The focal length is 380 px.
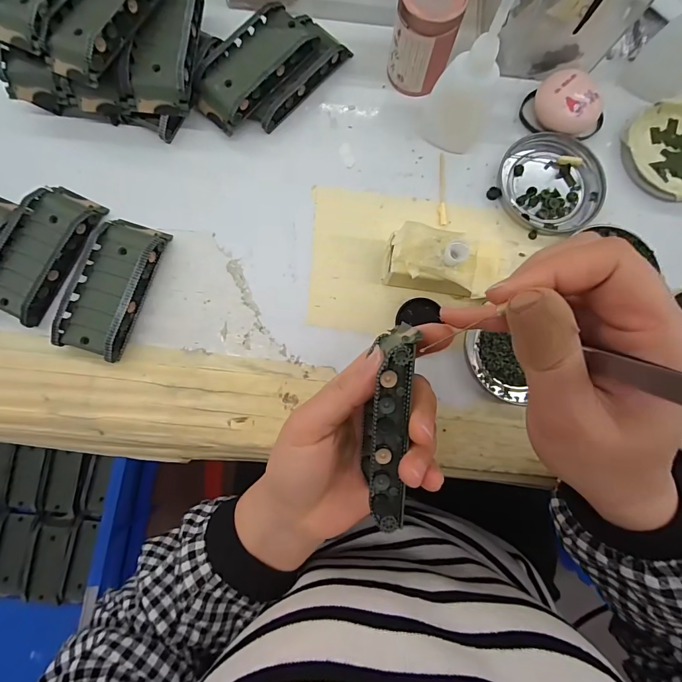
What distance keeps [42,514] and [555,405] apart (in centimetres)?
58.4

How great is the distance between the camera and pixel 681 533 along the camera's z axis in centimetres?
18.3

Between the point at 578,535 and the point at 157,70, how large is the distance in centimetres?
40.1

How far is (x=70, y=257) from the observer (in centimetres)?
26.4

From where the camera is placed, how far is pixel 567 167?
288mm

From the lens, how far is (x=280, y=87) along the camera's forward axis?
0.278 meters

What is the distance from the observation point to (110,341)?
0.250 meters

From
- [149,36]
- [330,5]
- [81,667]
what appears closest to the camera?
[81,667]

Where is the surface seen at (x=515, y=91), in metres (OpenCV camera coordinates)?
(0.141, -0.203, 0.297)

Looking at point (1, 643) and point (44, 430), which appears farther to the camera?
point (1, 643)

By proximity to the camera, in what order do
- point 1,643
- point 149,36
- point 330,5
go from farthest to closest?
point 1,643
point 330,5
point 149,36

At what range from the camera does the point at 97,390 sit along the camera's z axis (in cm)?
25.9

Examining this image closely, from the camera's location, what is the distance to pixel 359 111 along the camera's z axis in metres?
0.294

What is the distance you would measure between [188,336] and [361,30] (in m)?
0.284

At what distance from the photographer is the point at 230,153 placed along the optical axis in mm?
286

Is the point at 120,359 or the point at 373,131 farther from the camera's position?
the point at 373,131

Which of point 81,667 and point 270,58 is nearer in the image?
point 81,667

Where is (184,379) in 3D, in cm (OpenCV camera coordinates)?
(-10.8, 2.6, 26.2)

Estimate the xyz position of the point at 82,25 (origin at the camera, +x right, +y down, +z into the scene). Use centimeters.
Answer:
(-17.4, -21.3, 24.7)

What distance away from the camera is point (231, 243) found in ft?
0.918

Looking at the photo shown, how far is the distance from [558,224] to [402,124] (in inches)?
5.66

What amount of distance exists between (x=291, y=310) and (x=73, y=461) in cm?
39.4

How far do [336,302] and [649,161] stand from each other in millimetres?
274
